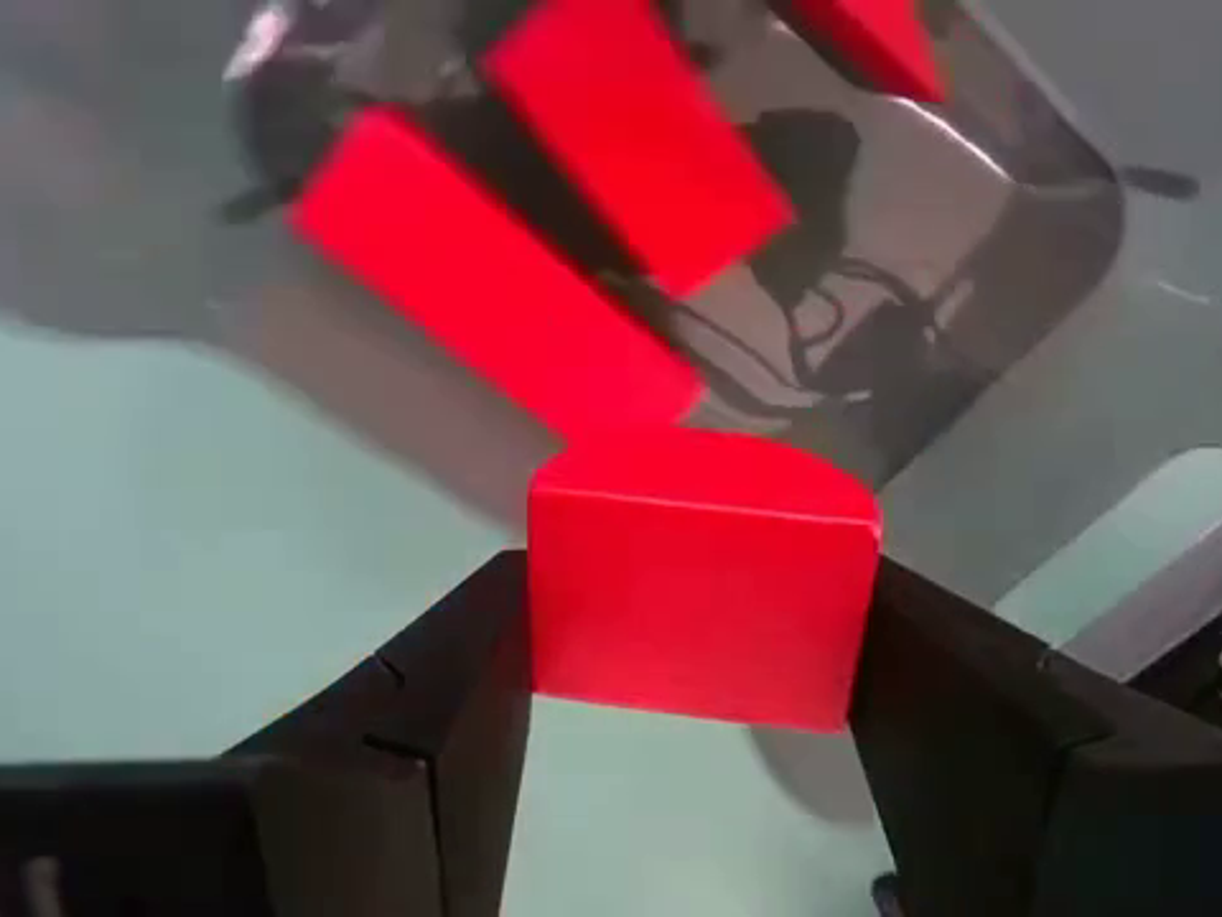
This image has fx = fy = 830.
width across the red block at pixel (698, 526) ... 38 mm
